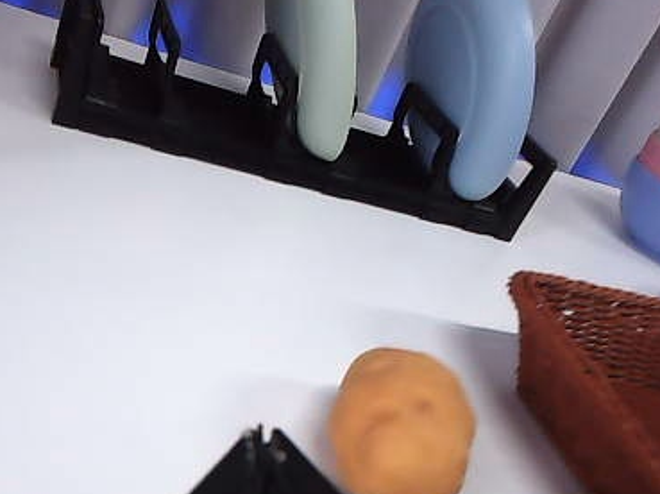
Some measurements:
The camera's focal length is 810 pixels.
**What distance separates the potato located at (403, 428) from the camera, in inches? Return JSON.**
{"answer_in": 13}

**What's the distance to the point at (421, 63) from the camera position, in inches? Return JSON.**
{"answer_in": 28}

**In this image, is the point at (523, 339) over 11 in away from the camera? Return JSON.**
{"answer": true}

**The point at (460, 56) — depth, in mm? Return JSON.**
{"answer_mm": 648}

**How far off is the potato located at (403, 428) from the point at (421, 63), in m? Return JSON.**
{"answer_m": 0.45}

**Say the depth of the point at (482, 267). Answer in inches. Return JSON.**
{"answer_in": 26}

